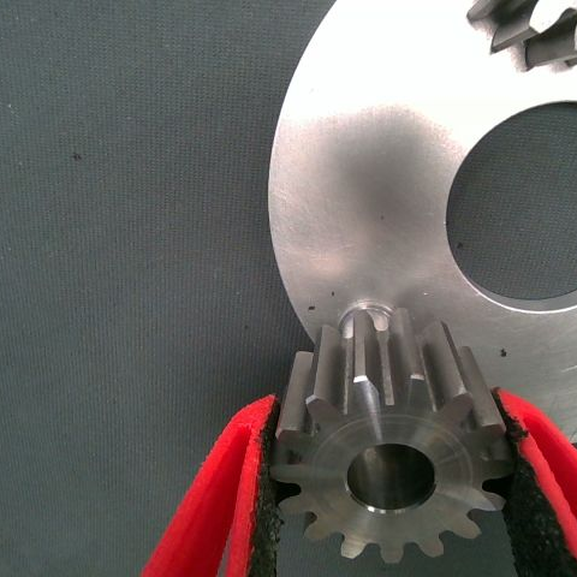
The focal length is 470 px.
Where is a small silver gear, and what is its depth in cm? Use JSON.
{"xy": [388, 462], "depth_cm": 8.7}
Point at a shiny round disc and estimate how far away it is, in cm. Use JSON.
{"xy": [362, 180], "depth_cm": 10.9}
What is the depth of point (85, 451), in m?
0.152
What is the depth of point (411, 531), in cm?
8.5
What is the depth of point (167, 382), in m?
0.141
